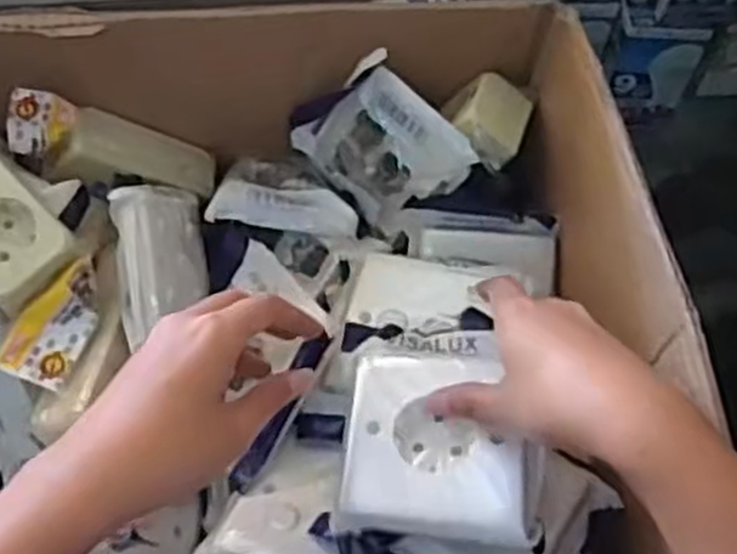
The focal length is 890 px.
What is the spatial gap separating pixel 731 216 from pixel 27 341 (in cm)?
92.7

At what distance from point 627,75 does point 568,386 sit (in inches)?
16.20

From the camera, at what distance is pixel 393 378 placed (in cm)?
47.2

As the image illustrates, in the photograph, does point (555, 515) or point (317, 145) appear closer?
point (555, 515)

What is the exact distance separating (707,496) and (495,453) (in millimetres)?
120

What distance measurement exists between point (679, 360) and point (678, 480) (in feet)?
0.329

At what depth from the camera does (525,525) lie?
42.4 centimetres

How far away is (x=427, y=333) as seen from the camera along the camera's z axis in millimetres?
497

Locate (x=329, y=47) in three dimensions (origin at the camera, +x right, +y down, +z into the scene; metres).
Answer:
(-0.026, -0.151, 0.573)

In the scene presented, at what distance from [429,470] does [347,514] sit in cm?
4.4

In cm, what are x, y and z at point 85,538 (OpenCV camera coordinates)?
(-10.1, 9.1, 32.6)

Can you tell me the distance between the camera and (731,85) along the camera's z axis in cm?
76.0

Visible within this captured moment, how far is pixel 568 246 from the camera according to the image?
0.571 metres

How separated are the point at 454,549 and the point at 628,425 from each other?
135 millimetres

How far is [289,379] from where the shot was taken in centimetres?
41.1

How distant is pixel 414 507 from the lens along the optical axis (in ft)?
1.448

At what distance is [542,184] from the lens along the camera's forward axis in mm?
600

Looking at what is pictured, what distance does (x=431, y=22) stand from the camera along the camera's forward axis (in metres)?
0.554

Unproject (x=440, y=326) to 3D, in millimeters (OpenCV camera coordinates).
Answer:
(38, 25, 503)
